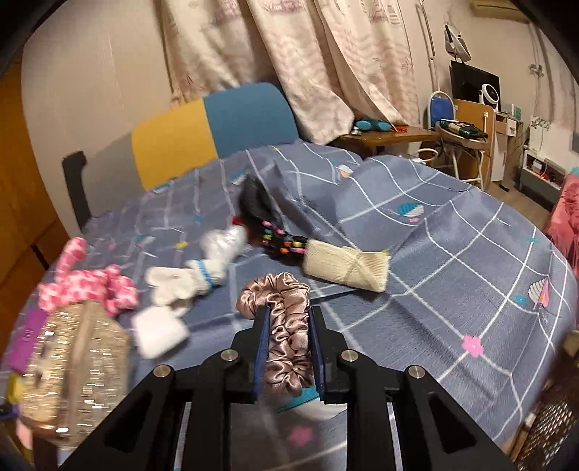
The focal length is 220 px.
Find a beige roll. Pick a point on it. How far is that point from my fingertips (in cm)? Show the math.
Where the fingertips would meet: at (289, 314), depth ≈ 12.9 cm
Beige roll: at (342, 265), depth ≈ 26.1 cm
Ahead = object depth - fingertip depth = 26.1 - 12.9 = 13.2 cm
Right of the fingertips ≈ 6.5 cm
Down from the fingertips ≈ -2.2 cm
Total distance = √(ahead² + right² + down²) = √(13.2² + 6.5² + (-2.2)²) = 14.9 cm
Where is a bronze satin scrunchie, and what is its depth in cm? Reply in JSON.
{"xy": [288, 368], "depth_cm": 9.2}
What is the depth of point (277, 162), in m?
0.55
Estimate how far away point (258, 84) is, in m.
0.83
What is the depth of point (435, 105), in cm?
116.2
